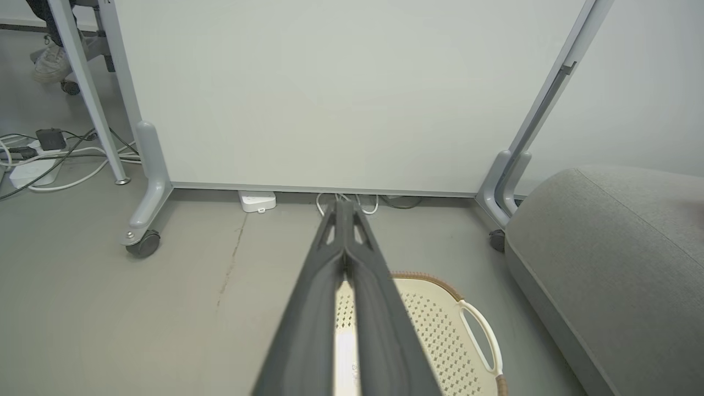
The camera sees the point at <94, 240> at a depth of 60.0 cm.
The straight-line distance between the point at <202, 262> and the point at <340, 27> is 59.0 cm.
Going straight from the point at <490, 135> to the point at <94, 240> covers 103.5 cm.
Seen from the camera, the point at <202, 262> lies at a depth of 60.4 cm.
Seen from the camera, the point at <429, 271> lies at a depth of 68.9 cm.
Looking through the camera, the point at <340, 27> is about 53.5 cm away.
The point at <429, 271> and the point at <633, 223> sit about 40.7 cm from each other.
